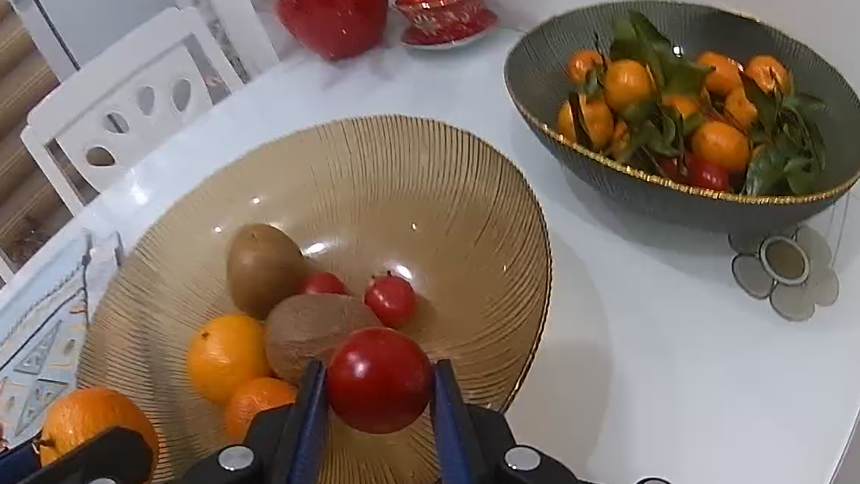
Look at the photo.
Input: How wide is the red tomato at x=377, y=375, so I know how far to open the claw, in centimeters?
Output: Around 2.8 cm, I'd say.
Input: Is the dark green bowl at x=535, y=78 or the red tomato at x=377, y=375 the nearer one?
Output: The nearer one is the red tomato.
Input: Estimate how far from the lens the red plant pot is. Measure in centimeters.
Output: Maybe 51.8 cm.
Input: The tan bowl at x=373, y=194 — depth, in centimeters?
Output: Roughly 30.3 cm.
